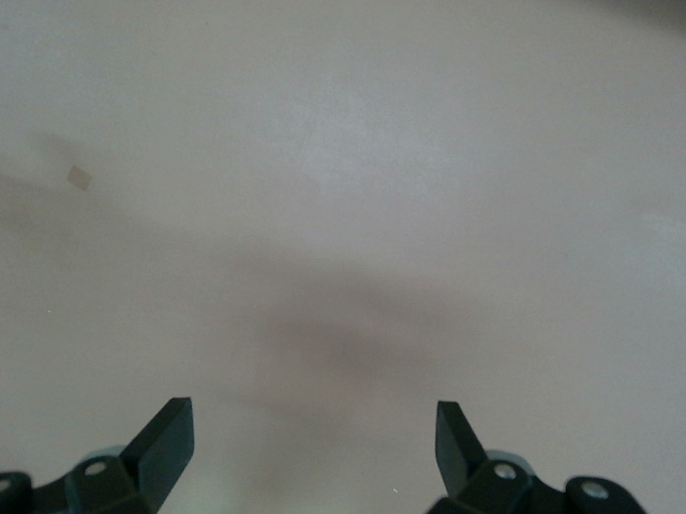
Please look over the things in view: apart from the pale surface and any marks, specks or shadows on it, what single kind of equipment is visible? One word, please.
Gripper
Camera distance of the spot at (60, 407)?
roughly 599 mm
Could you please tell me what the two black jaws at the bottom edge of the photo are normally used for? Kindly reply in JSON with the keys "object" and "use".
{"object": "gripper jaws", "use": "grasping and holding objects"}
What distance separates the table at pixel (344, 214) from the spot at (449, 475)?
roughly 439 mm
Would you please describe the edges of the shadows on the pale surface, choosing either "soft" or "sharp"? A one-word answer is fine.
Soft
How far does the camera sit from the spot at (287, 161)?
roughly 538 mm
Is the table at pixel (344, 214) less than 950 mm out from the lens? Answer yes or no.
yes
